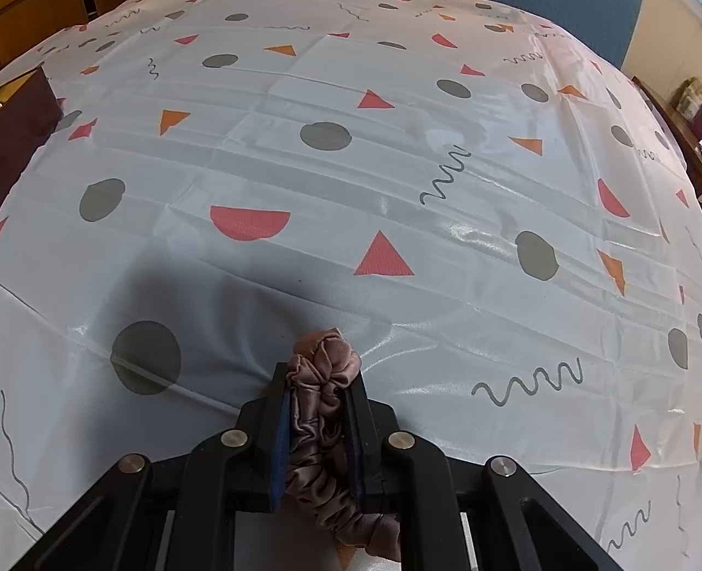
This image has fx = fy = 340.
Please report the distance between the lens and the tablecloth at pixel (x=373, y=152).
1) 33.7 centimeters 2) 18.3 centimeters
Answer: 2
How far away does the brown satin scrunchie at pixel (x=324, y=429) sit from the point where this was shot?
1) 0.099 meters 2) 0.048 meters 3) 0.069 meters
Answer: 1
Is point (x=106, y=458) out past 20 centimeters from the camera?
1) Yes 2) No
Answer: 2
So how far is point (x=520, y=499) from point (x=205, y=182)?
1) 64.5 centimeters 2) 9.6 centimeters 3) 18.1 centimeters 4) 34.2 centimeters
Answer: 3
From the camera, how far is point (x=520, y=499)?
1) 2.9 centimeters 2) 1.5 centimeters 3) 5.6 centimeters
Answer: 3
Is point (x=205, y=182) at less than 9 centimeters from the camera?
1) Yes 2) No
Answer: 2
